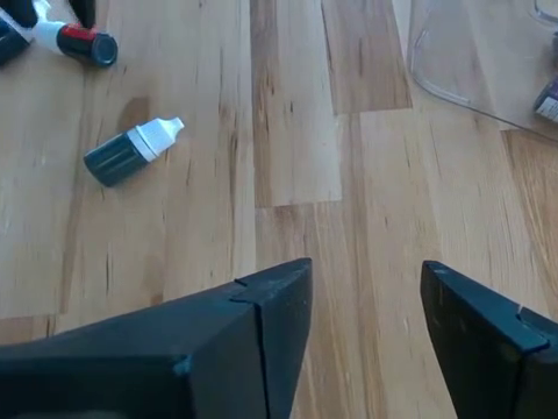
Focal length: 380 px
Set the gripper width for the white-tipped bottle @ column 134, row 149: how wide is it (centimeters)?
1.7 cm
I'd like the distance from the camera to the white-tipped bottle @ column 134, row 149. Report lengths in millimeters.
182 mm
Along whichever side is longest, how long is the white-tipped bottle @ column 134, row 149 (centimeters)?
4.9 cm
